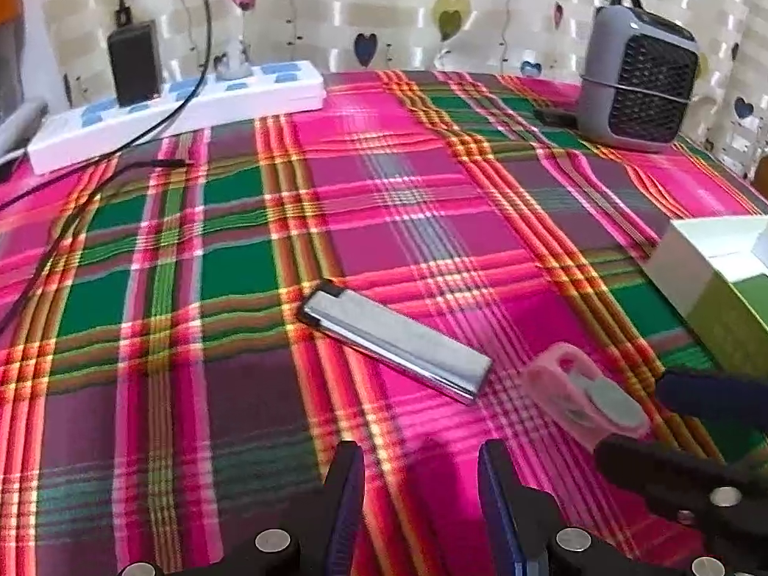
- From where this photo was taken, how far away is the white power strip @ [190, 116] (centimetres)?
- Close to 29.0 cm.
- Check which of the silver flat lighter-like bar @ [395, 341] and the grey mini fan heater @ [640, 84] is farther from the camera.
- Looks like the grey mini fan heater.
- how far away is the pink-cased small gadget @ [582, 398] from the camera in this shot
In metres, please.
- Depth: 0.151 m.
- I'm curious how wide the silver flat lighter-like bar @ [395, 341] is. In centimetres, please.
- That'd be about 2.1 cm.
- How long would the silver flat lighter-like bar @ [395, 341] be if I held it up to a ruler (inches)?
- Best guess, 3.1 in.
